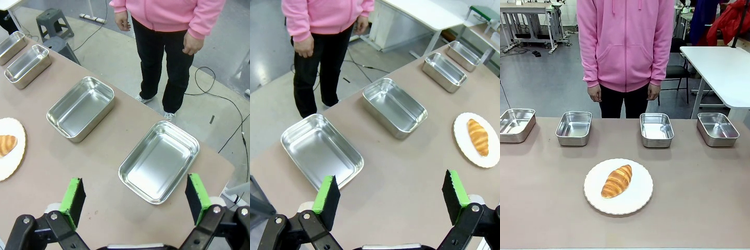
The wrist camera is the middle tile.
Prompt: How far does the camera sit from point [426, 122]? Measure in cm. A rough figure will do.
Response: Maybe 61 cm.

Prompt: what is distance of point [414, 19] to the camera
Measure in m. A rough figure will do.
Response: The camera is 2.18 m from point [414, 19].

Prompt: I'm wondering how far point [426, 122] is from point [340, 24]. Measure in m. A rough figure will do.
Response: I'd say 0.61 m.

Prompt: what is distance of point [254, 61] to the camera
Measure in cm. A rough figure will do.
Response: The depth is 175 cm.

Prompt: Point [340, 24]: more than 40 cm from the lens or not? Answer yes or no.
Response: Yes.

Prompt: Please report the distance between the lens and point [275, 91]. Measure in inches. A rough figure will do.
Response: 64 in, roughly.

